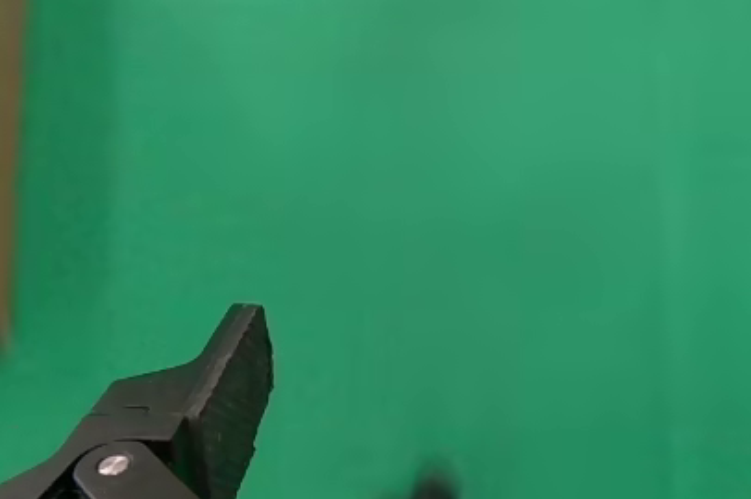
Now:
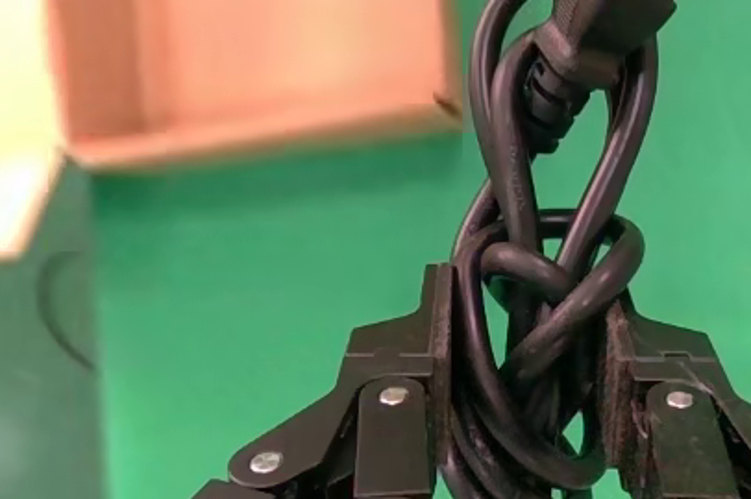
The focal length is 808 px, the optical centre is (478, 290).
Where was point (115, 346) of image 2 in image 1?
out of view
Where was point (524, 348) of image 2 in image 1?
moved
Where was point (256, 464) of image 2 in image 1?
on the gripper
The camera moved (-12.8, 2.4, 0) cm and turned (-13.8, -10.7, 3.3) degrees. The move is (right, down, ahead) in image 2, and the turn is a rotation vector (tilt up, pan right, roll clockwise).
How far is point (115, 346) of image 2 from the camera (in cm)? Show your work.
Match in image 1: out of view, so can't triangulate
Depth by eye: about 41.4 cm
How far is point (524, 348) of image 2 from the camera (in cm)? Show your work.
Match in image 1: it moved, so can't triangulate
Depth by eye: about 15.0 cm
